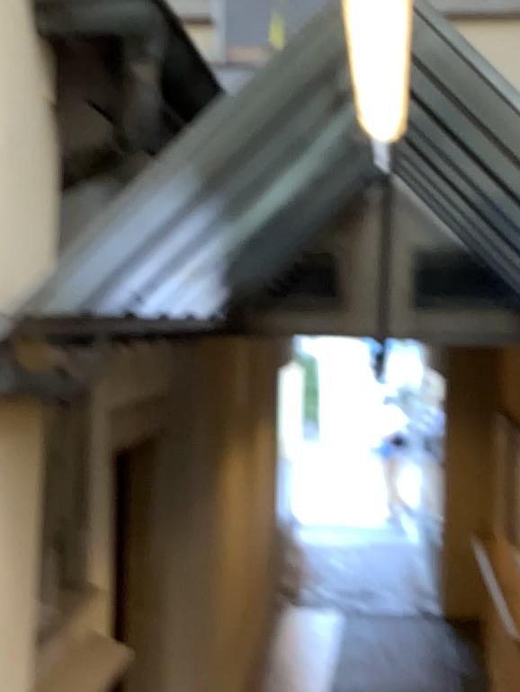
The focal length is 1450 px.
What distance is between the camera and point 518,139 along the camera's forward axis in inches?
133

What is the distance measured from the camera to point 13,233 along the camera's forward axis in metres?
3.54

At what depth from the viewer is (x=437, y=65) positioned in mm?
3460

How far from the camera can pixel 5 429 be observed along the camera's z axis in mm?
3707

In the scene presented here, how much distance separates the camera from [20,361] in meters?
3.52

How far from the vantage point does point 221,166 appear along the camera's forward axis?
12.2 feet

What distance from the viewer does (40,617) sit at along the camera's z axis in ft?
15.0

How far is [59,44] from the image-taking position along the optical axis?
3.75 meters
